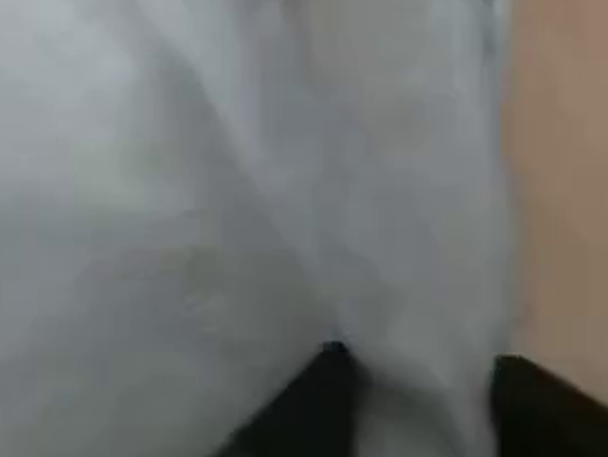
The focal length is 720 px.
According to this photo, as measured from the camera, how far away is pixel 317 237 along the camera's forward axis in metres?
0.12

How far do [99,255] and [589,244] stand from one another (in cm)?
8.0

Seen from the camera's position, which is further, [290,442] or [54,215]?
[54,215]

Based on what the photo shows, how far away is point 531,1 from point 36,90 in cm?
8.5

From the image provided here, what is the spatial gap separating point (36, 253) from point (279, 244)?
39 mm

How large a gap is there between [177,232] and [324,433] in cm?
5.3

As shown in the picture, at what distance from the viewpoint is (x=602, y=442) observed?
7.2cm

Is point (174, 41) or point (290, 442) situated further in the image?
point (174, 41)

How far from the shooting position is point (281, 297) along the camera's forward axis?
0.391ft

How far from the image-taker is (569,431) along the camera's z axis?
75 mm

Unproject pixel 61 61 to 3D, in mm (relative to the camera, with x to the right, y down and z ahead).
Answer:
(-40, -28, 126)

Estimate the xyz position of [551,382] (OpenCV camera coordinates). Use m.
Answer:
(0.032, 0.020, 0.091)

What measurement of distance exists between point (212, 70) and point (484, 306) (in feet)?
0.20

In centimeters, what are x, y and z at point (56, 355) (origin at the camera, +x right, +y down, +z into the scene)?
(-4.0, 2.1, 11.9)

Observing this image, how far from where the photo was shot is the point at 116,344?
0.12 metres

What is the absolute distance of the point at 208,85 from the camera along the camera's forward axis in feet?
0.41

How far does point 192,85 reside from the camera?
12.4 cm

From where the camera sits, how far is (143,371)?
11.9cm

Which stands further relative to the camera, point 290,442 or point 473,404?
point 473,404

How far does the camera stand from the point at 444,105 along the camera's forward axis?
0.12 m
